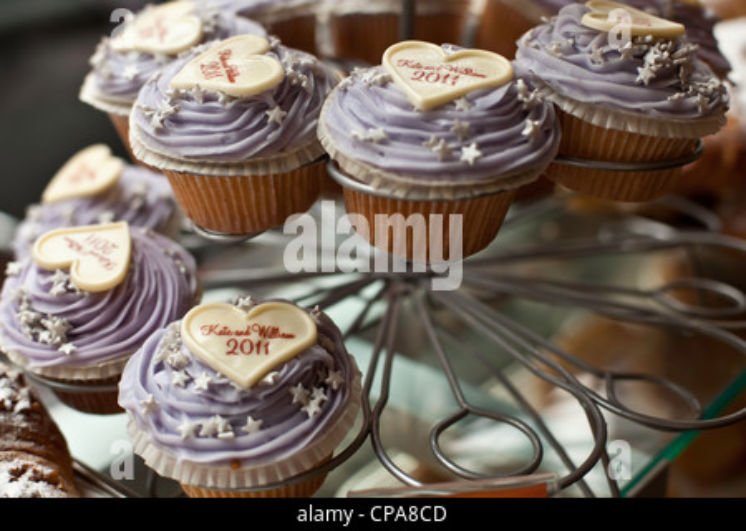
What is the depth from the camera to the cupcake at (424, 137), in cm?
39.3
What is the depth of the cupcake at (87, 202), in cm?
50.6
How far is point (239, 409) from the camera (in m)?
0.384
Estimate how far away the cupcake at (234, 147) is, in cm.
40.9
